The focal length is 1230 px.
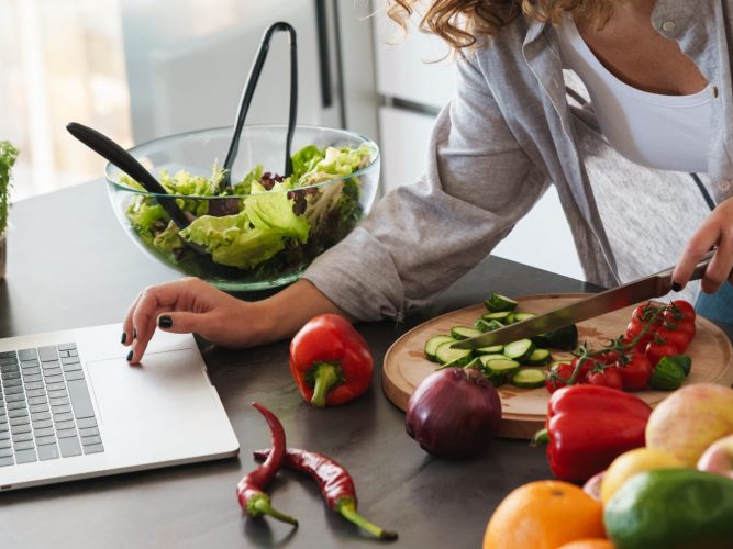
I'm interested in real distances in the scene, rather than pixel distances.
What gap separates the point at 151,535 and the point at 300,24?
8.67ft

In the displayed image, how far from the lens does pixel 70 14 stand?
10.4 ft

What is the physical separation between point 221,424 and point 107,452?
109 mm

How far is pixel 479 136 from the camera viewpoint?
5.01ft

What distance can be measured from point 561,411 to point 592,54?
61 centimetres

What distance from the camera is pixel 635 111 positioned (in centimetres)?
147

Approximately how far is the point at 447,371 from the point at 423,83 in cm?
245

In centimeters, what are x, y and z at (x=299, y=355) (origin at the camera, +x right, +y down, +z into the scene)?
(-7, 8, 123)

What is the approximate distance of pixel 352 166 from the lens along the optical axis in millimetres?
1592

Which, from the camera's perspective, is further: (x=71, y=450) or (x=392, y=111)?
(x=392, y=111)

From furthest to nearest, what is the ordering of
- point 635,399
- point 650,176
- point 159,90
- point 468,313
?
point 159,90, point 650,176, point 468,313, point 635,399

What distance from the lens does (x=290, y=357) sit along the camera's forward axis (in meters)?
1.29

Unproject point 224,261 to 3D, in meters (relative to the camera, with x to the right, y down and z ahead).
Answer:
(-0.17, -0.02, 1.50)

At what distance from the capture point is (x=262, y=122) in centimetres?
347

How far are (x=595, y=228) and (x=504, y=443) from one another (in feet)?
1.86

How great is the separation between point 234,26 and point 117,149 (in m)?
2.00

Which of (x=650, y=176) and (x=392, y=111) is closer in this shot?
(x=650, y=176)

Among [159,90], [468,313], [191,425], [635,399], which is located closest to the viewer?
[635,399]

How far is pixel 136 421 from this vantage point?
1213 millimetres

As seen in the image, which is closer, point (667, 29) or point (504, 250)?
point (667, 29)

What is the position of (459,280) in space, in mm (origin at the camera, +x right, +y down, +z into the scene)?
(119, 8, 1559)

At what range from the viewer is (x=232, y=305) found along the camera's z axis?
1.37 m

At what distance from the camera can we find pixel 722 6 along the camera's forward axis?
1303mm
